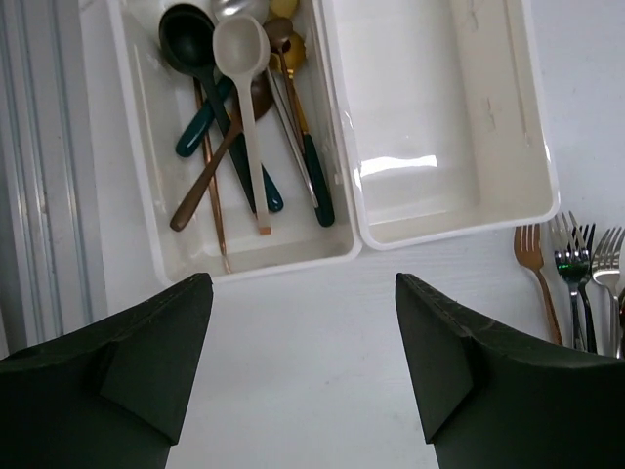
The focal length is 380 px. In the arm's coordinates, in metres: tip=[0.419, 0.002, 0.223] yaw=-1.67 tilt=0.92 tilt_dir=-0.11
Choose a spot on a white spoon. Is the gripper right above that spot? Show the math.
White spoon: at (241, 51)
Going straight down, the gripper lands at: (303, 268)
Gap right in the image: about -0.050 m
Gap up in the image: about 0.174 m
Image right, in the arm's axes = (cos(yaw), sin(yaw)) = (cos(-1.67), sin(-1.67)) = (-0.099, -0.995)
Image up, in the arm's axes = (-sin(yaw), cos(yaw)) = (0.995, -0.099)
Move = gap right * image right + gap up * image up = -0.050 * (-0.099, -0.995) + 0.174 * (0.995, -0.099) = (0.178, 0.033) m
Goal = tip + move = (0.419, 0.002) + (0.178, 0.033) = (0.597, 0.035) m
Distance to move = sqrt(0.178^2 + 0.033^2) = 0.181 m
Lined up (within 0.02 m)? 0.181 >= 0.02, so no
